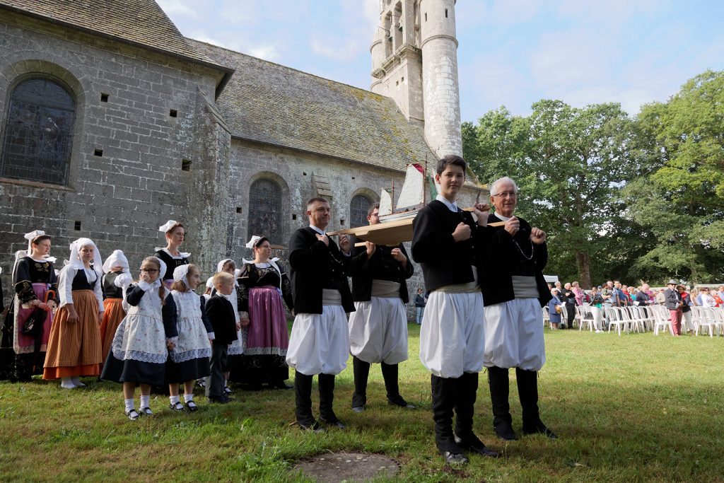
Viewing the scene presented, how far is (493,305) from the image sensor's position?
151 inches

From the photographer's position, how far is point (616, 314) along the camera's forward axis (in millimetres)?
14625

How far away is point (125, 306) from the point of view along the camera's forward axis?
16.3 ft

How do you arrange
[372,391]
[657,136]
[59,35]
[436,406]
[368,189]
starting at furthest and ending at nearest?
[657,136]
[368,189]
[59,35]
[372,391]
[436,406]

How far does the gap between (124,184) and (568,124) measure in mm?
29769

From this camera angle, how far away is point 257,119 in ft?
61.3

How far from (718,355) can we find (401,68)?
71.7 feet

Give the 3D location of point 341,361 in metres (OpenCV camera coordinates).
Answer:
(-0.18, 1.04, 4.00)

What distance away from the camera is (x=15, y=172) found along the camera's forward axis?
1081 centimetres

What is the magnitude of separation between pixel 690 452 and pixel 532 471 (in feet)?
4.22

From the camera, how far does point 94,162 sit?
37.0 ft

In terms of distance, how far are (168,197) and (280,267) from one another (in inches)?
269

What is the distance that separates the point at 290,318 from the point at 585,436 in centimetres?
1468

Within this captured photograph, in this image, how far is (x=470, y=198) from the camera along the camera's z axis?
23.6 meters

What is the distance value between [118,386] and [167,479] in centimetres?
372

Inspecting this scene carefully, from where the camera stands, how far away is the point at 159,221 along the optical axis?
11.8 meters

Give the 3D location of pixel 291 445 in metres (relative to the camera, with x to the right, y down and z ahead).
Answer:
(-0.50, 1.45, 3.26)

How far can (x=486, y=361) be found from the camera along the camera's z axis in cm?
380

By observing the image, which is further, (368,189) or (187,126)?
(368,189)

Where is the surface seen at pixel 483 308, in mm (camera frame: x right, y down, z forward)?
(918, 509, 3465)

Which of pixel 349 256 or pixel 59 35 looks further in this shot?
pixel 59 35

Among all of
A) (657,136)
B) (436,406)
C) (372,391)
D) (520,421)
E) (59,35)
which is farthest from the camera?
(657,136)

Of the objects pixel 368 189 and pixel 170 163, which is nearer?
pixel 170 163
